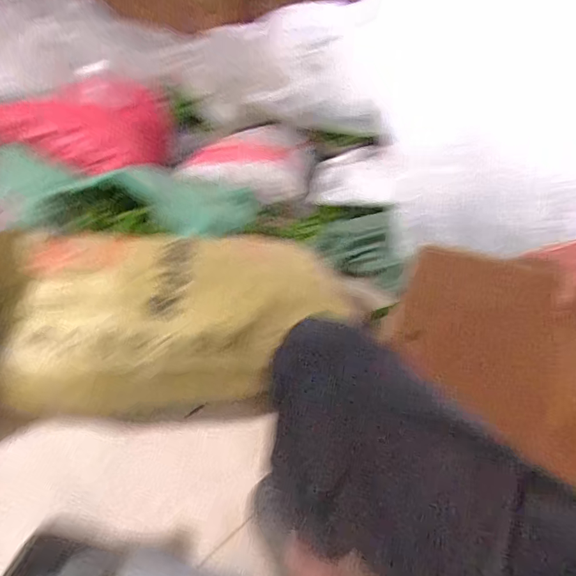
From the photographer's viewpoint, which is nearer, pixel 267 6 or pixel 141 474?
pixel 141 474

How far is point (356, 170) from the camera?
145.1cm

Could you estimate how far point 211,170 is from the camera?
1389mm

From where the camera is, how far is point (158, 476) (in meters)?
0.78

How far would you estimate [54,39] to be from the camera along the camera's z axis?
5.114 ft

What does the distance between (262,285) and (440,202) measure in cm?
52.6

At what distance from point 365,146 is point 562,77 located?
2.350 ft

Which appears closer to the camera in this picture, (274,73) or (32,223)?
(32,223)

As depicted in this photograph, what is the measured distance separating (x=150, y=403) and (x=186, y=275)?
0.887 ft

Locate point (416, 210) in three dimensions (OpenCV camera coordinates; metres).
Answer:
(0.335, -0.203, 1.128)

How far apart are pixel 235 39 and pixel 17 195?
82.0 centimetres

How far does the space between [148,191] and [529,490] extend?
1.09 m

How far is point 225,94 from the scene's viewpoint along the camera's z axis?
1.53m

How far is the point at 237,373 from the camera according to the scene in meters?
0.83

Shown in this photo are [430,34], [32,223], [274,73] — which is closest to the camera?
[32,223]

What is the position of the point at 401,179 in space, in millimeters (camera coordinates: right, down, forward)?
(328, -313, 1248)

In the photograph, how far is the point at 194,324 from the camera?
0.83 meters

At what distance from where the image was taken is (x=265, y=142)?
1476mm

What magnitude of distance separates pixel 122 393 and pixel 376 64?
47.42 inches

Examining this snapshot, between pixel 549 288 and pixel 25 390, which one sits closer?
pixel 549 288

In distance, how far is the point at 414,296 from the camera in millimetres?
659

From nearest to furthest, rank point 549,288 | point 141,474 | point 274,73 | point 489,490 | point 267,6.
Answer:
point 489,490
point 549,288
point 141,474
point 274,73
point 267,6

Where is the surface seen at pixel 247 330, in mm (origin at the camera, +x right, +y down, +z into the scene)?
(-77, 81, 821)
